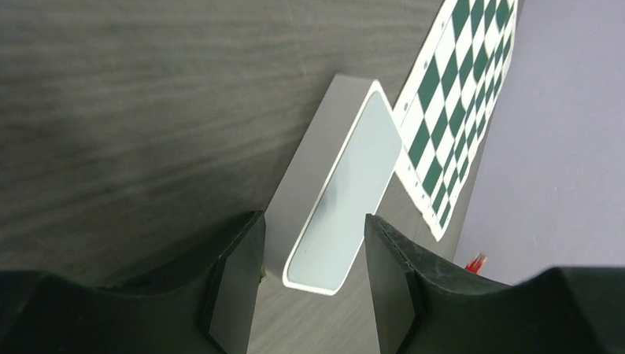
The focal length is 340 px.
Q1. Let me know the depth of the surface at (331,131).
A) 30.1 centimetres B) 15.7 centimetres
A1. B) 15.7 centimetres

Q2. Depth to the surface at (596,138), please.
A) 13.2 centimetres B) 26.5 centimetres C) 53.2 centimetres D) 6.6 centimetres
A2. C) 53.2 centimetres

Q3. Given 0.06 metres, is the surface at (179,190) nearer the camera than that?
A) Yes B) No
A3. B) No

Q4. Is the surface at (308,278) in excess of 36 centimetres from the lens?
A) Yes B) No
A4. B) No

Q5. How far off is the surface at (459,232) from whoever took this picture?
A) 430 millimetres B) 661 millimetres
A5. B) 661 millimetres

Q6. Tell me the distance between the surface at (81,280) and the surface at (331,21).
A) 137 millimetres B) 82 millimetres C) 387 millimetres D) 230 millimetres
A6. A) 137 millimetres

